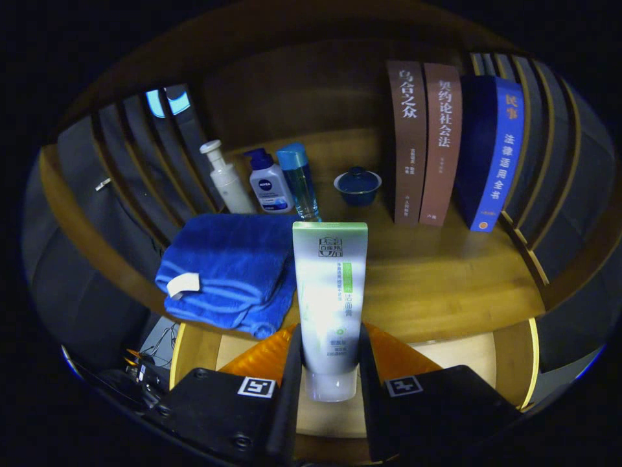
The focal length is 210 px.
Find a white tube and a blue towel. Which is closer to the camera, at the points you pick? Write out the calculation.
White tube: at (328, 242), depth ≈ 10.4 cm
Blue towel: at (230, 247), depth ≈ 23.4 cm
Depths: 10.4 < 23.4
Closer to the camera: white tube
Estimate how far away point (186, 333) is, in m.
0.237
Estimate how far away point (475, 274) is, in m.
0.223
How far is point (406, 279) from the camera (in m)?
0.240
